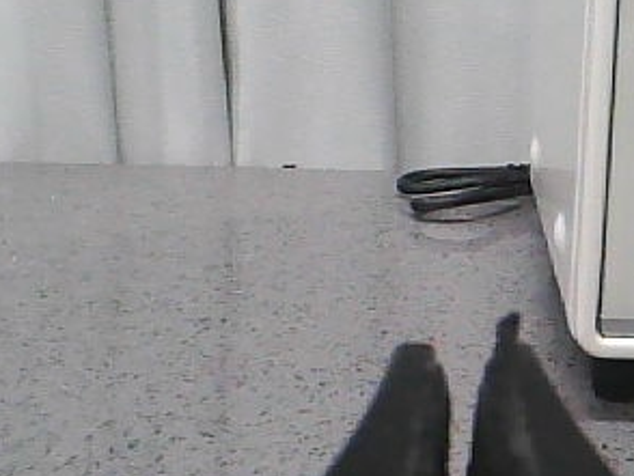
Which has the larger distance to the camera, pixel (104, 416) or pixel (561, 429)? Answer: Pixel (104, 416).
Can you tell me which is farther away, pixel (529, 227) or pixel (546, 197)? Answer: Pixel (529, 227).
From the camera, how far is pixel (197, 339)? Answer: Around 446 millimeters.
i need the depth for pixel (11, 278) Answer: Around 516 millimeters.
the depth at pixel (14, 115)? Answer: Around 699 millimeters.
